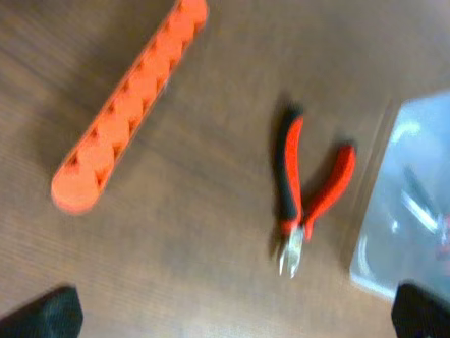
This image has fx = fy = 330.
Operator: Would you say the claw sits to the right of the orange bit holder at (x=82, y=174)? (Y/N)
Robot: Y
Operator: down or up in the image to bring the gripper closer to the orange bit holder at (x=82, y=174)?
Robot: up
